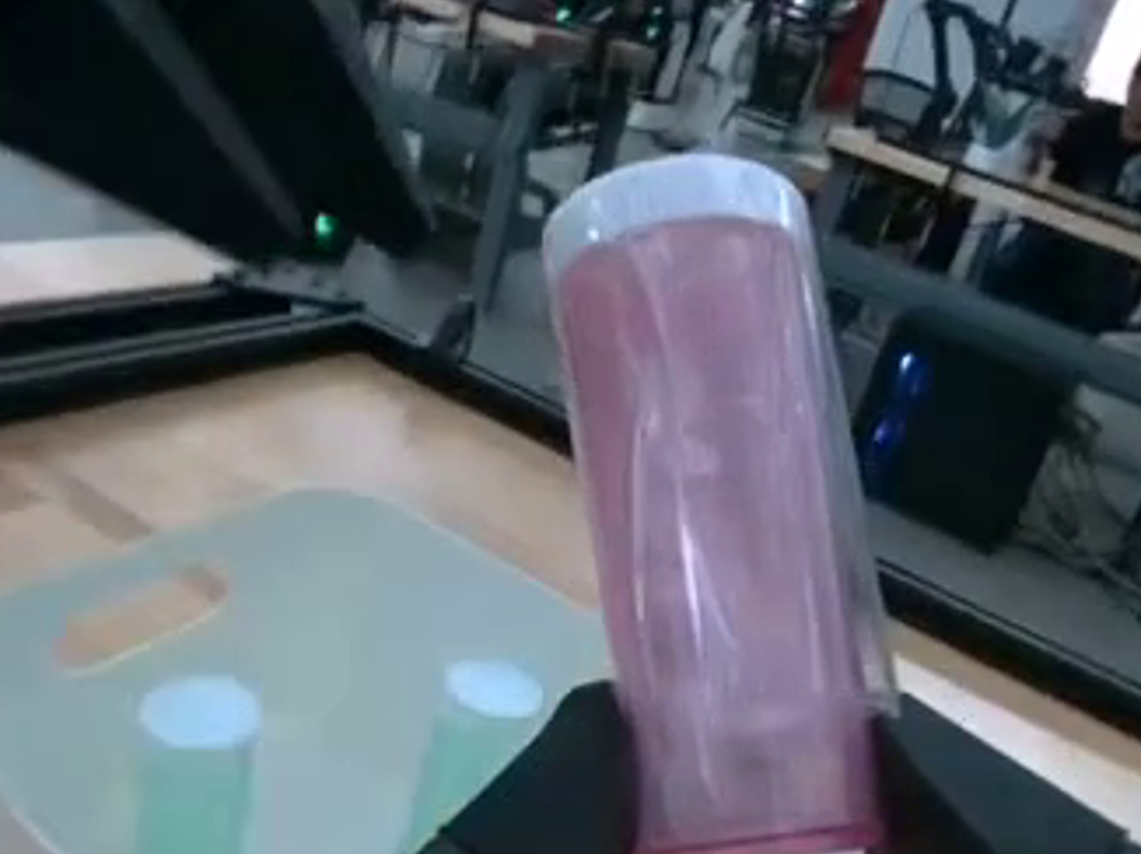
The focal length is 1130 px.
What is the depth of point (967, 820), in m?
0.08
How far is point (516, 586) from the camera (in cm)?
32.5
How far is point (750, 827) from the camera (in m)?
0.10
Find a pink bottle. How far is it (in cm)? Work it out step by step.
Position in the image: (680, 253)
Edge pixels: (591, 529), (854, 489)
Size in pixels = √((854 - 591)² + (529 - 489)²) = 266 px
Physical size ≈ 2.6 cm
Distance from the camera = focal length · physical size / size in pixels = 1130 · 2.6 / 266 = 11.0 cm
